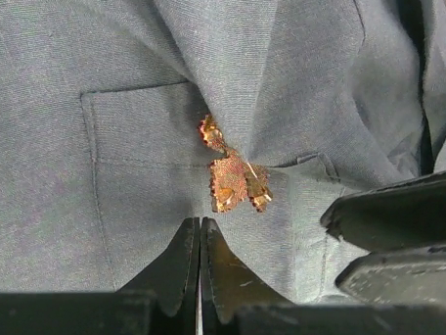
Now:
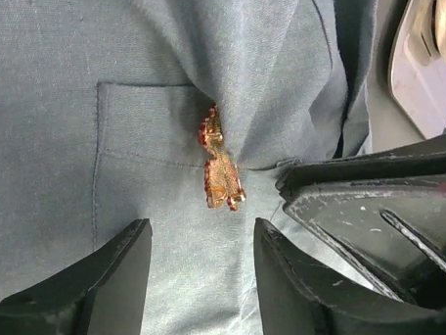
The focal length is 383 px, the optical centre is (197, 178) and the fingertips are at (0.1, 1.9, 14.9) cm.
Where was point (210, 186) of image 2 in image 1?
[216, 187]
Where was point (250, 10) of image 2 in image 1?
out of view
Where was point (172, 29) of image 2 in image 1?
[140, 27]
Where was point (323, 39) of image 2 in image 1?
[349, 1]
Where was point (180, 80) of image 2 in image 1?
[178, 78]
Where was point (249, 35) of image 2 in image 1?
[227, 17]
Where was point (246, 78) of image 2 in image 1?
[232, 66]
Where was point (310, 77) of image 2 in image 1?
[333, 50]
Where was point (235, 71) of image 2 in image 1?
[208, 60]
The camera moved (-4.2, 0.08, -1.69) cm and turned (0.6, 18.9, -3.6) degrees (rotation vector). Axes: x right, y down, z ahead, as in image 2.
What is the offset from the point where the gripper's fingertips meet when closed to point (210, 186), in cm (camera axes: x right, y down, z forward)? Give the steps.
Same point in image 1: (216, 187)
Lens distortion: small
Without the rotation = (216, 187) rotated by (-0.6, -18.9, 3.6) degrees = (86, 189)
Parallax in x = 86 - 210 = -124 px
Pixels from centre = 86 - 197 = -111 px
Depth = (focal length × move right - pixels from centre × move ahead) / parallax = (383 × (-4.2) - (-111) × (-1.69)) / (-124) = (-1608.6 - 187.59) / (-124) = -1796.19 / (-124) = 14.5 cm
Right of the camera = (x - centre x) × depth / focal length = (210 - 197) × 14.5 / 383 = 0.5 cm
Down from the camera = (y - centre y) × depth / focal length = (186 - 178) × 14.5 / 383 = 0.3 cm
Offset = (right, down, depth) - fingertips = (0.5, 0.3, 14.5) - (0.1, 1.9, 14.9) = (0.4, -1.6, -0.4) cm
Between the fingers? maybe
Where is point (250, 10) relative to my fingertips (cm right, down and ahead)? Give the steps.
Same point in image 1: out of view, so can't triangulate
Estimated depth ≈ 13.0 cm
Right of the camera = (x - centre x) × depth / focal length = (250 - 197) × 13.0 / 383 = 1.8 cm
Down from the camera = (y - centre y) × depth / focal length = (10 - 178) × 13.0 / 383 = -5.7 cm
Offset = (right, down, depth) - fingertips = (1.8, -5.7, 13.0) - (0.1, 1.9, 14.9) = (1.7, -7.6, -1.9) cm
Between the fingers? no
